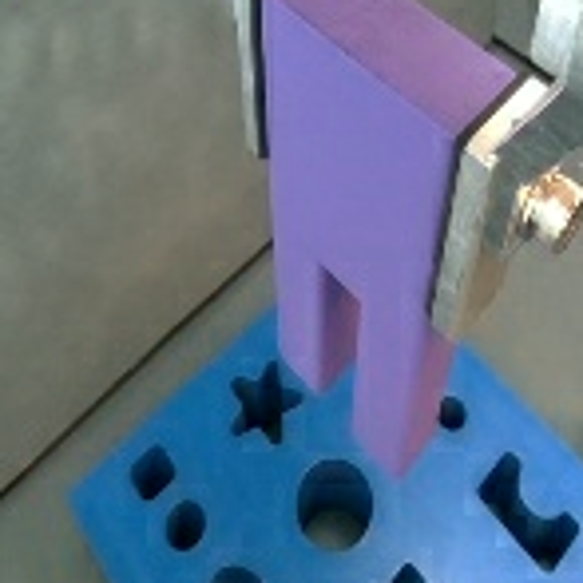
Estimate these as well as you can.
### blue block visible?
Yes

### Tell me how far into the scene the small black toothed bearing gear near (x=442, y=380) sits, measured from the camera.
I can't spot any small black toothed bearing gear.

